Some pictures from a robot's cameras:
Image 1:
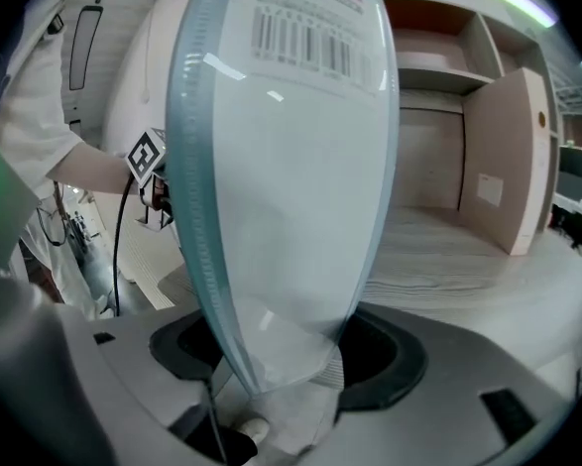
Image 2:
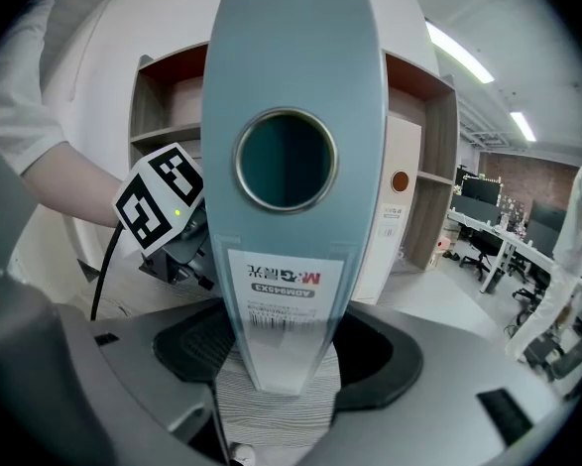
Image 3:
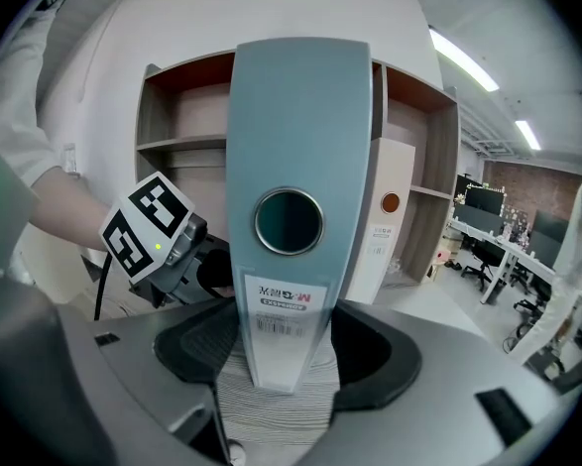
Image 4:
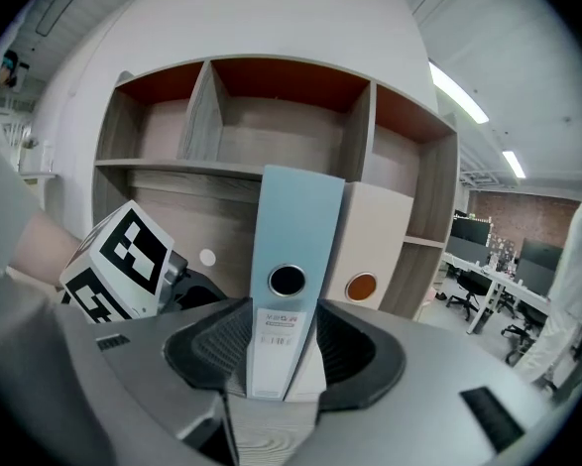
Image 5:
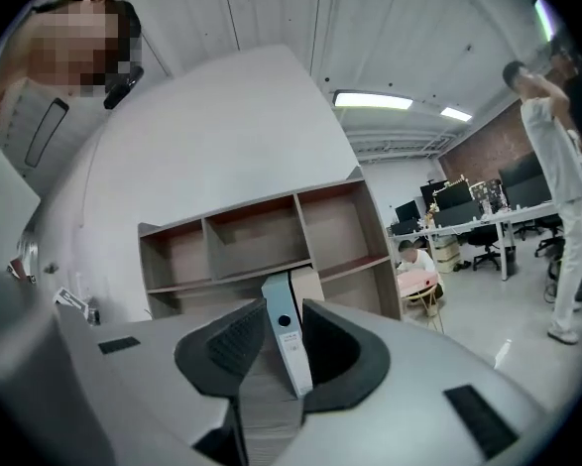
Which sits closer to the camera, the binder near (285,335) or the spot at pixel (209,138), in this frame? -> The binder near (285,335)
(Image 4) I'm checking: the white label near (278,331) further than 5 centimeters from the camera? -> Yes
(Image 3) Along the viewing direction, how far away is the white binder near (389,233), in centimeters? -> 19.5 centimeters
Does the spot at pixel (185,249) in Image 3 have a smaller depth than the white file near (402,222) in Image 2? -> Yes
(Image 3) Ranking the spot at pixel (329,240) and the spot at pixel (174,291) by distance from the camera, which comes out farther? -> The spot at pixel (174,291)
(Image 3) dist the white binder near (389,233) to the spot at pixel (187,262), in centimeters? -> 26.0 centimeters
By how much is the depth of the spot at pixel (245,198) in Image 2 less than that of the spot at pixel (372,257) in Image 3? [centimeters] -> 16.3 centimeters
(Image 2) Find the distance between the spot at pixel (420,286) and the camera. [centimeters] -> 32.5 centimeters
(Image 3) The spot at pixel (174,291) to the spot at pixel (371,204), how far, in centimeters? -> 24.5 centimeters
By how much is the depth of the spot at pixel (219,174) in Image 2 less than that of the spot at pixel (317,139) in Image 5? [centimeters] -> 58.9 centimeters
